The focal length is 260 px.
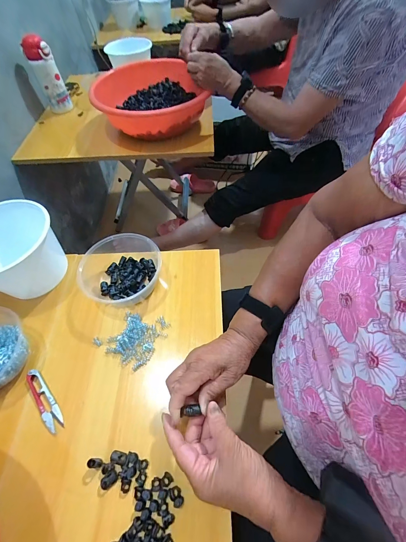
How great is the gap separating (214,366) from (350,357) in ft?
0.518

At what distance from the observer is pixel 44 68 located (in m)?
0.753

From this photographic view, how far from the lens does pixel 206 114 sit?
0.927 m

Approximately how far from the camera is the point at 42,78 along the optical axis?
0.775m

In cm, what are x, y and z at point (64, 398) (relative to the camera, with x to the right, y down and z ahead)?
(-20.9, 19.4, 38.8)

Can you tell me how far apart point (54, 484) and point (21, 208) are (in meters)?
0.423

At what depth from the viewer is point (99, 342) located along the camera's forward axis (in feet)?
1.386

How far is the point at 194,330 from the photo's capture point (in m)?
0.443

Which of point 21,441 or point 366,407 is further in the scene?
point 21,441

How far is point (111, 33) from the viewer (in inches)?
50.41

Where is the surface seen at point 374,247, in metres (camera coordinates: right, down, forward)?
(0.149, -0.020, 0.222)

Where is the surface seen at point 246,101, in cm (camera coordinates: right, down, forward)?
(11.4, -44.6, 67.3)

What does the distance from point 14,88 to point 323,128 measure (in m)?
0.948

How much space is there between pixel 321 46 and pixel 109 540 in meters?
0.997

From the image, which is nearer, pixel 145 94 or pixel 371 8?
pixel 371 8

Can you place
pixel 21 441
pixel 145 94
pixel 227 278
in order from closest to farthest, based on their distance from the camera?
pixel 21 441, pixel 145 94, pixel 227 278

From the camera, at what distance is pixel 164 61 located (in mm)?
792

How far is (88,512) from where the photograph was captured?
12.48 inches

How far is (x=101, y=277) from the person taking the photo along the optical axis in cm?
49.5

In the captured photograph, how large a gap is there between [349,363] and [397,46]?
2.358 feet

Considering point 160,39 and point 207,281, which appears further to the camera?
point 160,39

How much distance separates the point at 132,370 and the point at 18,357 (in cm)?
17.3

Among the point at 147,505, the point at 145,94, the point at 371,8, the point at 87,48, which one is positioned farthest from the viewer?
the point at 87,48
